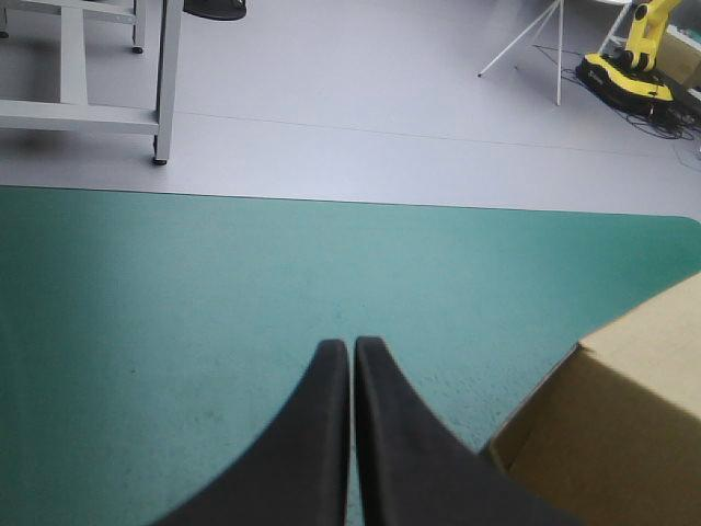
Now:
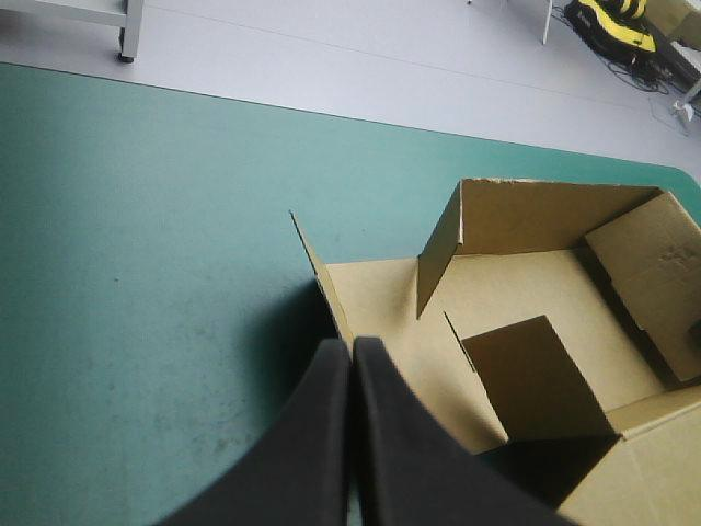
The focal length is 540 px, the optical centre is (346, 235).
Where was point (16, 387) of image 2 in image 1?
[46, 474]
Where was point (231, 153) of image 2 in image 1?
[239, 246]
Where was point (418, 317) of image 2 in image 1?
hidden
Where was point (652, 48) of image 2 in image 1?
[669, 97]
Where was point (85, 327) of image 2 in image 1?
[107, 416]
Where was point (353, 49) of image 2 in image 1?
[370, 130]
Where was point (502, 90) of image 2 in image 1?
[519, 153]
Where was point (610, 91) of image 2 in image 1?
[631, 143]
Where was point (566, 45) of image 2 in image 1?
[581, 103]
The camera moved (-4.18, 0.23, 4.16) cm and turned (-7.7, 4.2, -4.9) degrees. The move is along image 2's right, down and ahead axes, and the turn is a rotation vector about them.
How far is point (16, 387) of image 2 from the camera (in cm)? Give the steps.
Same point in image 1: (46, 474)
Lens distortion: small
Without the rotation = (46, 474) rotated by (7.7, -4.2, 4.9) degrees = (-9, 373)
Disparity in x = -9 - 16 = -25 px
Pixels from centre = -9 - 346 = -355 px
Depth = (focal length * move right - pixels from centre * move ahead) / disparity = (540 * (-4.18) - (-355) * 4.16) / (-25) = (-2257.2 - (-1476.8)) / (-25) = -780.4 / (-25) = 31.2 cm
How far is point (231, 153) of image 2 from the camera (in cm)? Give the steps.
Same point in image 1: (239, 246)
Lens distortion: small
Without the rotation = (239, 246) rotated by (7.7, -4.2, 4.9) degrees = (199, 162)
Disparity in x = 199 - 231 = -32 px
Pixels from centre = 199 - 346 = -147 px
Depth = (focal length * move right - pixels from centre * move ahead) / disparity = (540 * (-4.18) - (-147) * 4.16) / (-32) = (-2257.2 - (-611.52)) / (-32) = -1645.68 / (-32) = 51.4 cm
